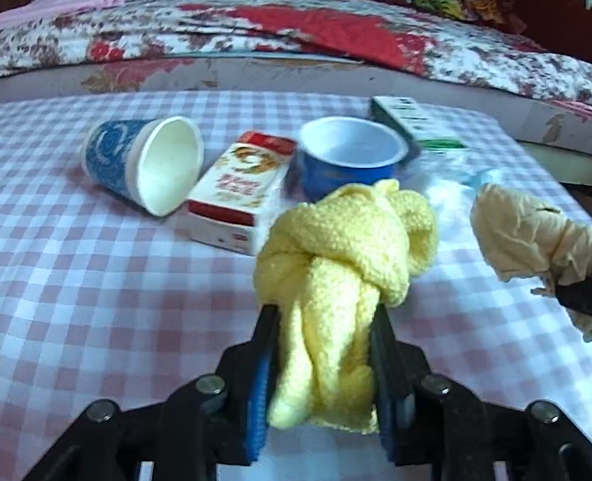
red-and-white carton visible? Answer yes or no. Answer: yes
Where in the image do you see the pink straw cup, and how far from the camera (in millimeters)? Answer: not in frame
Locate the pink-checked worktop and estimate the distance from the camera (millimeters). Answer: column 33, row 281, 202mm
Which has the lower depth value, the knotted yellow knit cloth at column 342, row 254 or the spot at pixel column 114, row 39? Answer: the knotted yellow knit cloth at column 342, row 254
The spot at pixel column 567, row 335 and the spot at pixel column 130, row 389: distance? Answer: 277mm
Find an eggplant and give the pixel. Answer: not in view
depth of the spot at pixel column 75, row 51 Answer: 434mm
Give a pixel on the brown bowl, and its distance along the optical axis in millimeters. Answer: no brown bowl in view
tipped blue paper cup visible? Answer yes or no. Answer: yes
